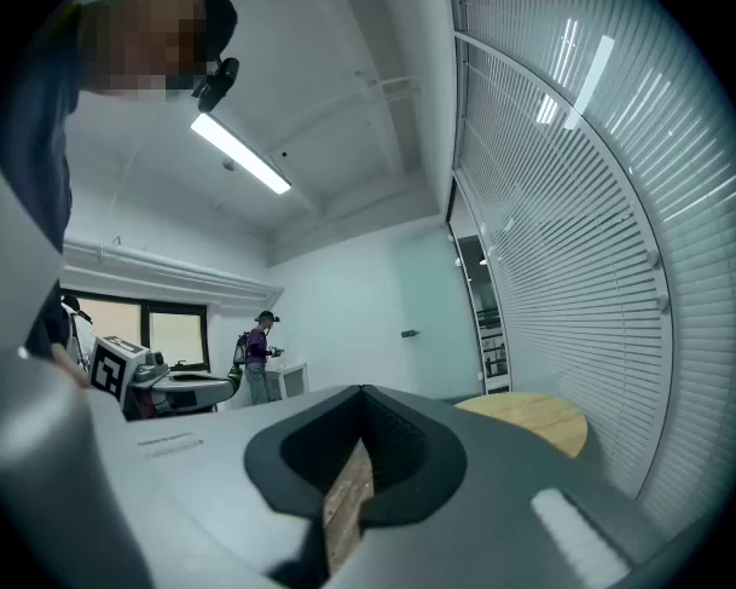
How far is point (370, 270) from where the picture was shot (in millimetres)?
2535

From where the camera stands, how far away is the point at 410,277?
2322 mm

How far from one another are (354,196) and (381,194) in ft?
1.489

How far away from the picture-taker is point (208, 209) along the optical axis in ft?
7.150

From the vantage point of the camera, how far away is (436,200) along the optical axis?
230.7 centimetres

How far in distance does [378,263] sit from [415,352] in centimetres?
128.2

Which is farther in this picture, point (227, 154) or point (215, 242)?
point (215, 242)

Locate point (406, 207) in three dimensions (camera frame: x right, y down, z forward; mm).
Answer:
(564, -1259, 2482)

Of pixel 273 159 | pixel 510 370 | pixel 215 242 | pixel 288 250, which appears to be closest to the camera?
pixel 510 370

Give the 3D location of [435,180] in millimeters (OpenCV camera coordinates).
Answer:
(864, -1438, 2039)

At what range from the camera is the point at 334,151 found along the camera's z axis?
6.868ft

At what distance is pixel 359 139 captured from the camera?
197.2 cm

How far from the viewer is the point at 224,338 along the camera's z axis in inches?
92.09

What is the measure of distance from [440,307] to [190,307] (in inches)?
137.95

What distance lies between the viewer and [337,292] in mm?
2663

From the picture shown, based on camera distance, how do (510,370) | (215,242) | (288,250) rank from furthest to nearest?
1. (288,250)
2. (215,242)
3. (510,370)

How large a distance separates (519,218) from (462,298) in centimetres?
144.5

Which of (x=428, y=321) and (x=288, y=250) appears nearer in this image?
(x=428, y=321)

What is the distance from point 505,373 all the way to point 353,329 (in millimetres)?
2226

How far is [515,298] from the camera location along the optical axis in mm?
974

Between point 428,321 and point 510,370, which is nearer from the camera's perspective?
point 510,370

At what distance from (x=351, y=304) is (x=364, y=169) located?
6.764ft

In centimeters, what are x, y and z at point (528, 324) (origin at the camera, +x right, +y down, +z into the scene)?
(92.4, 16.8, 85.3)
